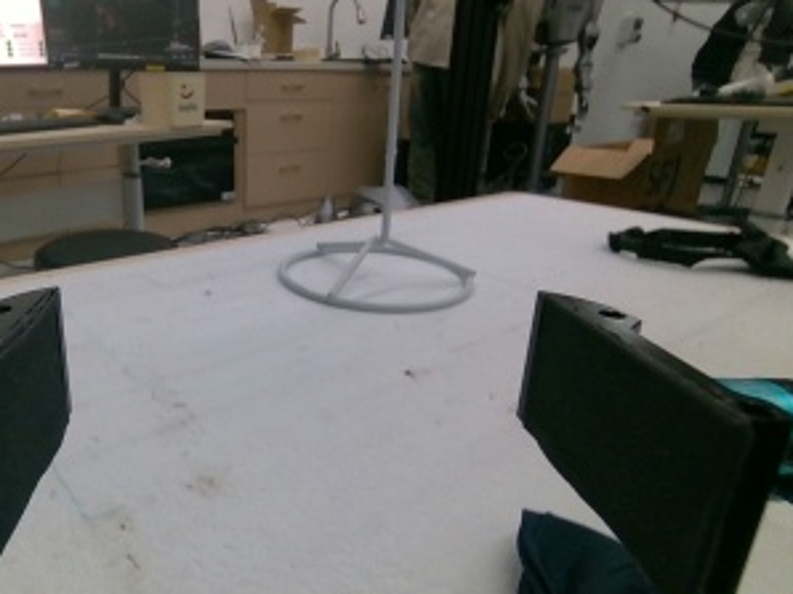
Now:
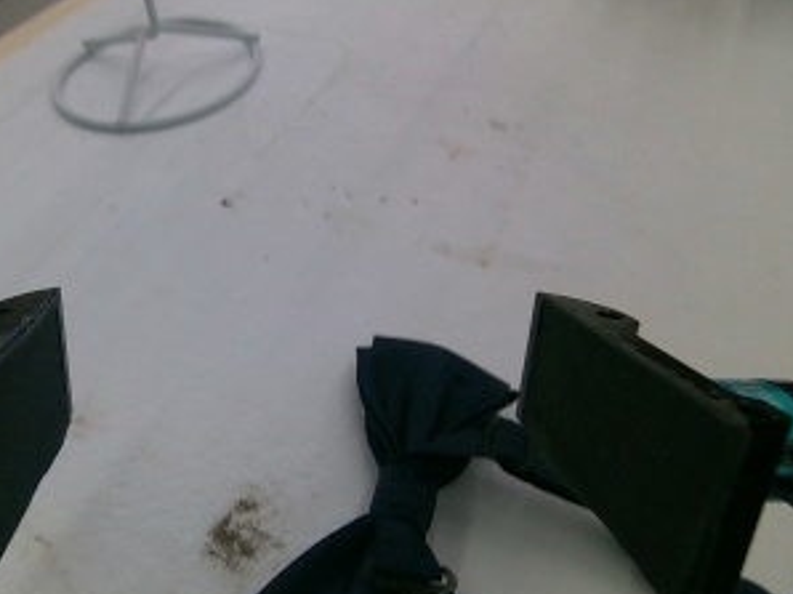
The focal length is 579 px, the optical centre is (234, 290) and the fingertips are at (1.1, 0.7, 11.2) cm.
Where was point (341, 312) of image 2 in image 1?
[507, 486]
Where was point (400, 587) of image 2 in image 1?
out of view
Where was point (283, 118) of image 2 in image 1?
[484, 331]
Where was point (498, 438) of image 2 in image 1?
out of view
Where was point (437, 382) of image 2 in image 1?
[617, 572]
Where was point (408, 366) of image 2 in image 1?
[582, 552]
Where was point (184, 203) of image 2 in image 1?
[369, 363]
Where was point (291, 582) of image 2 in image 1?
out of view
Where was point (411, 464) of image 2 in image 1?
out of view
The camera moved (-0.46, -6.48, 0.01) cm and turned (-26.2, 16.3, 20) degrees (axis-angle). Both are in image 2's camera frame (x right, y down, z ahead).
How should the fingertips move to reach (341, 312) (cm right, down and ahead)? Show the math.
In image 1: (507, 486)
Lens distortion: small
Corrected for the turn = (507, 486) rotated by (26.2, -16.3, -20) degrees = (324, 145)
Disparity in y = 145 − 312 = -167 px
Pixels from centre = 145 − 290 = -145 px
Depth = (focal length × move down − pixels from centre × move ahead) / disparity = (579 × (-6.48) − (-145) × 0.01) / (-167) = (-3751.92 − (-1.45)) / (-167) = -3750.47 / (-167) = 22.5 cm
Right of the camera = (x − centre x) × depth / focal length = (341 − 234) × 22.5 / 579 = 4.2 cm
Down from the camera = (y − centre y) × depth / focal length = (312 − 290) × 22.5 / 579 = 0.9 cm
From the fingertips = (right, down, depth) − fingertips = (4.2, 0.9, 22.5) − (1.1, 0.7, 11.2) = (3.1, 0.2, 11.3) cm
Between the fingers? no
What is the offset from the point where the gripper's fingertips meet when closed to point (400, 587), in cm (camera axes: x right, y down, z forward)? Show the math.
In image 1: out of view, so can't triangulate
Estimated depth ≈ 14.4 cm
Right of the camera = (x − centre x) × depth / focal length = (400 − 234) × 14.4 / 579 = 4.1 cm
Down from the camera = (y − centre y) × depth / focal length = (587 − 290) × 14.4 / 579 = 7.4 cm
From the fingertips = (right, down, depth) − fingertips = (4.1, 7.4, 14.4) − (1.1, 0.7, 11.2) = (3.0, 6.7, 3.2) cm
Between the fingers? no
